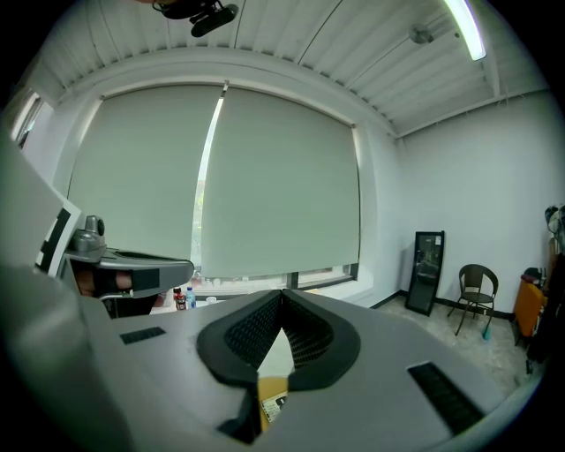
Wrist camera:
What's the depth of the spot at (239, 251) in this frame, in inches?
Around 41.5 in.

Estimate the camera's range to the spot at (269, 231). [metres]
Estimated at 1.148 m.

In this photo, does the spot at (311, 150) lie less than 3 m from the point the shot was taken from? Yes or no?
Yes

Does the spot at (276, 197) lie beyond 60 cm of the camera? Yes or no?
Yes

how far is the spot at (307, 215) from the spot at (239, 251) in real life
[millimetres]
Approximately 711 mm.

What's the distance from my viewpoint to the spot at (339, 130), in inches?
It's 58.6 in away.

